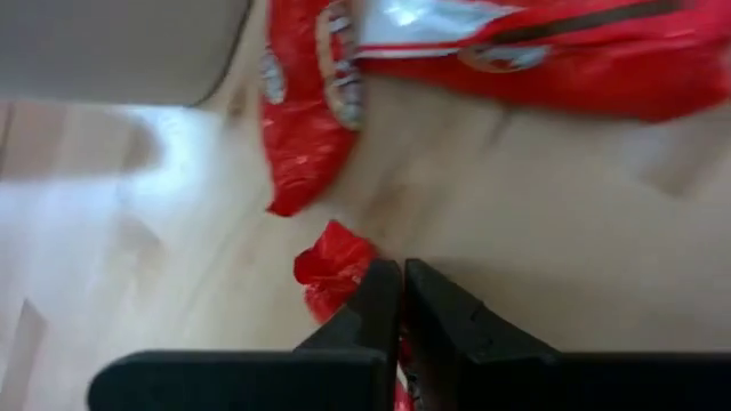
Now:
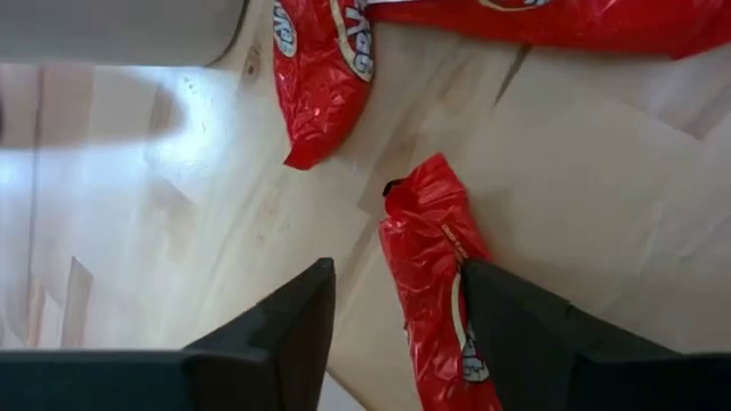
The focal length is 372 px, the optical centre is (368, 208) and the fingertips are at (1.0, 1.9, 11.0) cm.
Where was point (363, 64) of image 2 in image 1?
[351, 114]
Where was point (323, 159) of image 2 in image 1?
[307, 206]
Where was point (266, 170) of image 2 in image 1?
[247, 215]
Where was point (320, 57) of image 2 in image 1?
[307, 106]
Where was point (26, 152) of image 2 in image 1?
out of view
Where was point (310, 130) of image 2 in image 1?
[294, 178]
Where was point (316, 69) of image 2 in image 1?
[303, 117]
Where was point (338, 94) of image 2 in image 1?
[324, 143]
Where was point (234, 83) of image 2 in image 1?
[218, 125]
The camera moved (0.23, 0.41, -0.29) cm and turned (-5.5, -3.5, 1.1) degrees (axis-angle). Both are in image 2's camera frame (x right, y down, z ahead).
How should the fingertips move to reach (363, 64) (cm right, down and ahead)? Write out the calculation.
In image 1: (351, 114)
Lens distortion: small
Corrected for the turn = (351, 114) rotated by (5.5, 3.5, -1.1) degrees = (371, 75)
Disparity in y = 75 − 64 = 11 px
Pixels from centre = 75 − 208 = -133 px
Depth = (focal length × move down − pixels from centre × move ahead) / disparity = (372 × 0.41 − (-133) × (-0.29)) / 11 = (152.52 − 38.57) / 11 = 113.95 / 11 = 10.4 cm
Right of the camera = (x − centre x) × depth / focal length = (363 − 368) × 10.4 / 372 = -0.1 cm
Down from the camera = (y − centre y) × depth / focal length = (64 − 208) × 10.4 / 372 = -4.0 cm
From the fingertips = (right, down, depth) − fingertips = (-0.1, -4.0, 10.4) − (1.0, 1.9, 11.0) = (-1.1, -5.9, -0.6) cm
Would the fingertips close on that exact spot? no
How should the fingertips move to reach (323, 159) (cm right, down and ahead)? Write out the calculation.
In image 1: (307, 206)
Lens distortion: small
Corrected for the turn = (307, 206) rotated by (5.5, 3.5, -1.1) degrees = (330, 171)
Disparity in y = 171 − 159 = 12 px
Pixels from centre = 171 − 208 = -37 px
Depth = (focal length × move down − pixels from centre × move ahead) / disparity = (372 × 0.41 − (-37) × (-0.29)) / 12 = (152.52 − 10.73) / 12 = 141.79 / 12 = 11.8 cm
Right of the camera = (x − centre x) × depth / focal length = (323 − 368) × 11.8 / 372 = -1.4 cm
Down from the camera = (y − centre y) × depth / focal length = (159 − 208) × 11.8 / 372 = -1.6 cm
From the fingertips = (right, down, depth) − fingertips = (-1.4, -1.6, 11.8) − (1.0, 1.9, 11.0) = (-2.4, -3.5, 0.8) cm
Would the fingertips close on that exact spot? no
